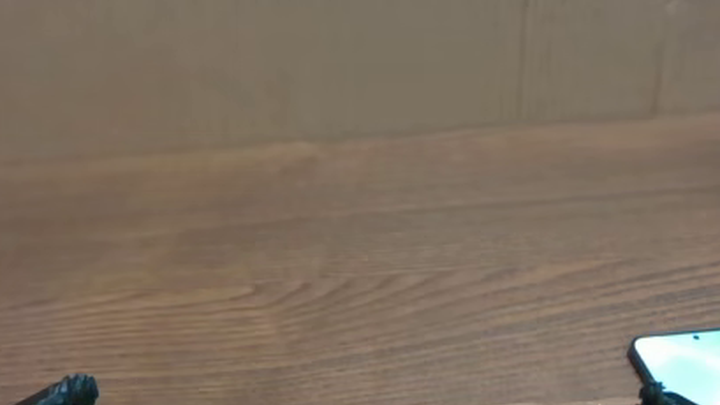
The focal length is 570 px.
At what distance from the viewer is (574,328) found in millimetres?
340

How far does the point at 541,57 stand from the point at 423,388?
0.400m

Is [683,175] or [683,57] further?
[683,57]

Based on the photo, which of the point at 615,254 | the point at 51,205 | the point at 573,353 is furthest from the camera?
the point at 51,205

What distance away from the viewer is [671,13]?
56.5cm

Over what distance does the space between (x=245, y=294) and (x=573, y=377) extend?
217 millimetres

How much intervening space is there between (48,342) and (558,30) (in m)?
0.521

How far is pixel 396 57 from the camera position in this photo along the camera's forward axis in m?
0.584

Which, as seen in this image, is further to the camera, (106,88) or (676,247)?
(106,88)

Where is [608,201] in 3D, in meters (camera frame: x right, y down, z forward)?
(0.202, -0.001, 0.461)

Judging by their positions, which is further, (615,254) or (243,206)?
(243,206)

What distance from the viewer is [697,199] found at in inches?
17.81

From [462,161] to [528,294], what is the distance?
0.203 metres

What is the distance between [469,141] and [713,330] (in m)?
0.304

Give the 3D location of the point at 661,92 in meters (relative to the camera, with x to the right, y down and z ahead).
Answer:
(0.319, -0.117, 0.601)

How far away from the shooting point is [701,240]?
40.5 cm

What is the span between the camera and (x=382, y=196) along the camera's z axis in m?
0.501

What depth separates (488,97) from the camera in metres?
0.603

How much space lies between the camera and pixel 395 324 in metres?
0.356

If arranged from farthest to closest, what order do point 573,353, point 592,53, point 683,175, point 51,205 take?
point 592,53, point 51,205, point 683,175, point 573,353

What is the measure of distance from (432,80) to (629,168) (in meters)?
0.211

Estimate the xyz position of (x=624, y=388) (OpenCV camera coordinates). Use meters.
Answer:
(0.140, 0.098, 0.298)

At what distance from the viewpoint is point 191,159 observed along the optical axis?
60.5cm
